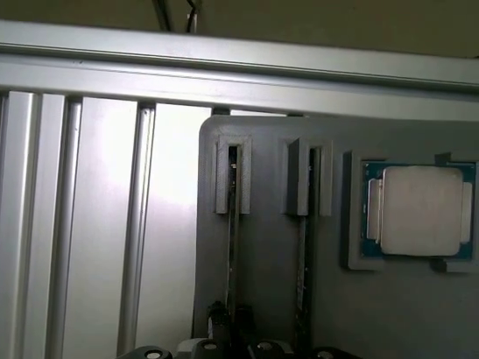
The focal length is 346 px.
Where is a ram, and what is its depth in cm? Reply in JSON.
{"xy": [232, 245], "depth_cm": 16.5}
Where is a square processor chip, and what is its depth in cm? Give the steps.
Pixel: (416, 210)
Edge pixels: (362, 208), (472, 211)
Apparent size = √((472 − 362)² + (211 − 208)²) = 110 px
Real size ≈ 5.1 cm
Distance from the camera = focal length × real size ÷ apparent size = 346 × 5.1 ÷ 110 = 16.0 cm
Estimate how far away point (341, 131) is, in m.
0.171
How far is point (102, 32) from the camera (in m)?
0.180
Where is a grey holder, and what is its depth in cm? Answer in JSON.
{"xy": [271, 297], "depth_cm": 17.4}
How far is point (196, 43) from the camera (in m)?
0.180
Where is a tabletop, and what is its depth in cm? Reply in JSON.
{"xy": [34, 262], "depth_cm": 18.6}
